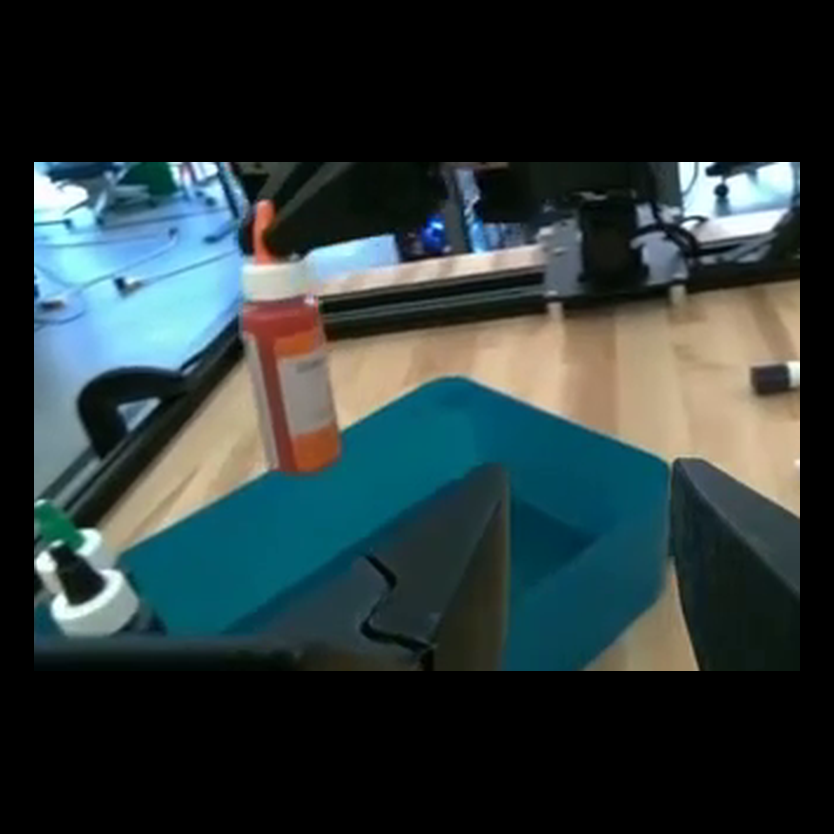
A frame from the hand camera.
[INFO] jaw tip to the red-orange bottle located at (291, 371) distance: 10 inches.
